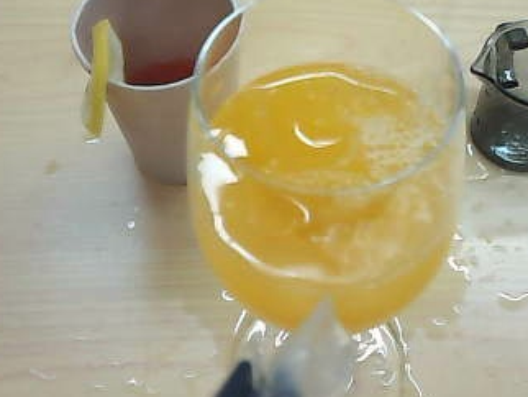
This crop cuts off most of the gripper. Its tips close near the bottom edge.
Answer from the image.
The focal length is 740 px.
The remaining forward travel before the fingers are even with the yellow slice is 21 centimetres.
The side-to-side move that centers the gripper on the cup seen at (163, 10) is 8 centimetres left.
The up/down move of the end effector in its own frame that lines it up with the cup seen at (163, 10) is 6 centimetres down.
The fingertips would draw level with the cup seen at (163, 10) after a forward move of 27 centimetres.
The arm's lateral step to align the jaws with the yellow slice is 8 centimetres left.
